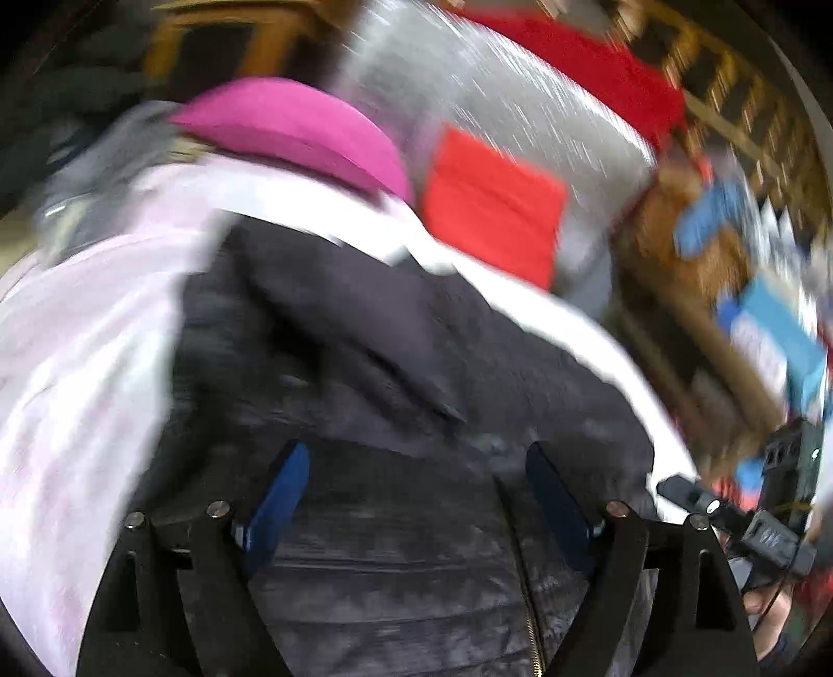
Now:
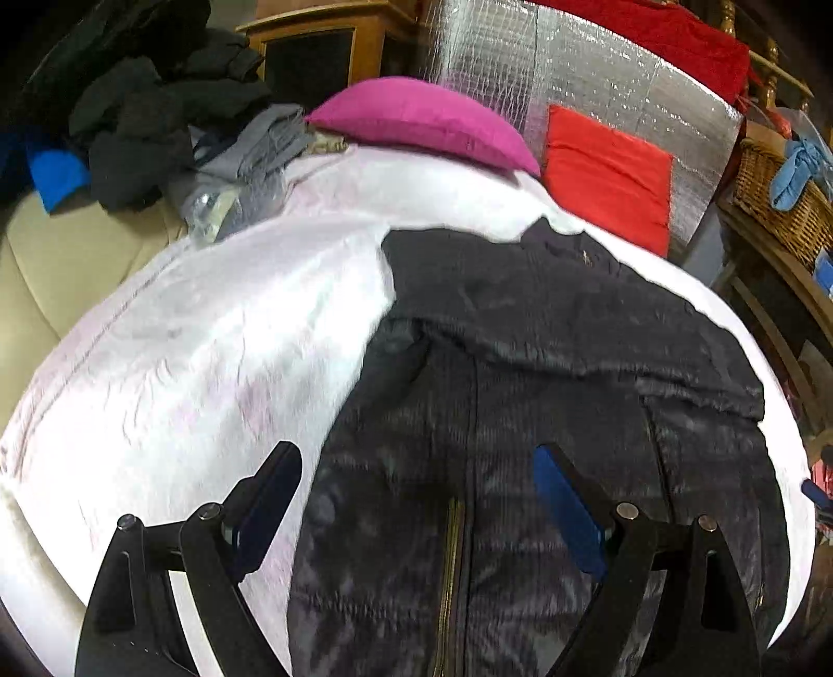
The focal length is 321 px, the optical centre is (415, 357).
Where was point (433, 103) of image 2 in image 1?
[308, 112]
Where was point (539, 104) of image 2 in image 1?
[434, 124]
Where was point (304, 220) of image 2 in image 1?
[144, 241]
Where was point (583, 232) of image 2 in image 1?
[450, 266]
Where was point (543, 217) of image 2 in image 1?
[405, 248]
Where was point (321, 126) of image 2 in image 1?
[187, 130]
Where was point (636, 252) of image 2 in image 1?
[513, 287]
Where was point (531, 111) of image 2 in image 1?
[423, 129]
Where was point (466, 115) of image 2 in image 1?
[339, 128]
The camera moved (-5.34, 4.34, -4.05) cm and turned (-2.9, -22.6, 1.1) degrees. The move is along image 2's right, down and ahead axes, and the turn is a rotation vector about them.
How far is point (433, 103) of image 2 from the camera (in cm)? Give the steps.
Match in image 1: (308, 112)
Lens distortion: too large to triangulate
Depth ≈ 41.4 cm
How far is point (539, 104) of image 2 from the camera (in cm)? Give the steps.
Match in image 1: (434, 124)
Lens distortion: too large to triangulate
Depth ≈ 62.9 cm
